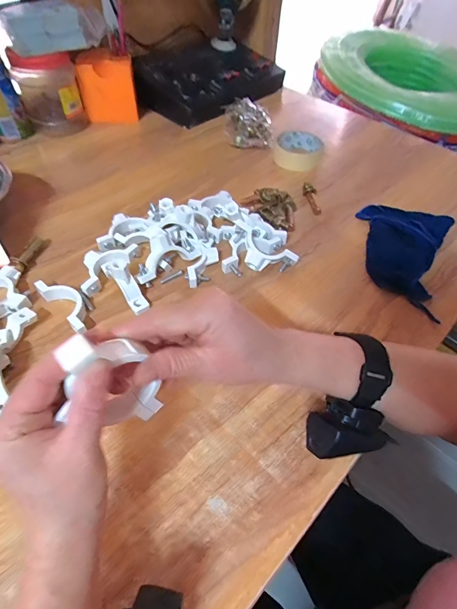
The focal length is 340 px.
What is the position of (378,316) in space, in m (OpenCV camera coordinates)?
(0.179, 0.014, 0.406)

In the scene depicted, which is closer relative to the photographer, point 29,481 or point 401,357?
point 29,481

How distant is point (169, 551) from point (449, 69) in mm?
1337

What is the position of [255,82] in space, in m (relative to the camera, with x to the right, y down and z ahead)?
(0.059, -0.489, 0.750)

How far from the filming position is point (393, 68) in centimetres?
116.3

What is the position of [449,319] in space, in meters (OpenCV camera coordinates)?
(0.258, 0.018, 0.398)

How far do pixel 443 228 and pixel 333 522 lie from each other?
481 millimetres

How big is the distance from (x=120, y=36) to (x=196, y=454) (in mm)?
732

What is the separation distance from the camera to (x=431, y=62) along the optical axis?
103.1 centimetres

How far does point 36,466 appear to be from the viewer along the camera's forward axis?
177mm

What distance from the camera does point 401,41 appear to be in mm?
1088

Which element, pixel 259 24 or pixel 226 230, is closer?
pixel 226 230

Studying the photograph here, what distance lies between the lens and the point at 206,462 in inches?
11.55

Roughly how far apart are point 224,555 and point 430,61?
136.2 cm

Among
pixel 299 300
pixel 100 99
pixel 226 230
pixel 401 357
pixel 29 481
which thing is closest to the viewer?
pixel 29 481

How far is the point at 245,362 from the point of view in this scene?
227mm

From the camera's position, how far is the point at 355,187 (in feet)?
1.906

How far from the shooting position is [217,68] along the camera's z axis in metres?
0.831

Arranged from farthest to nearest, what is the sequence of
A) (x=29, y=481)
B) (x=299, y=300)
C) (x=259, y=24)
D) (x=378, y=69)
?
(x=378, y=69), (x=259, y=24), (x=299, y=300), (x=29, y=481)

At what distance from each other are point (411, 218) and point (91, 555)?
1.665ft

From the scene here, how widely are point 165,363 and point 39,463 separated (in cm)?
8.2

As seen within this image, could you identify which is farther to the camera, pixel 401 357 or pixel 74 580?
pixel 401 357

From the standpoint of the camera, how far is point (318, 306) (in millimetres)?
411
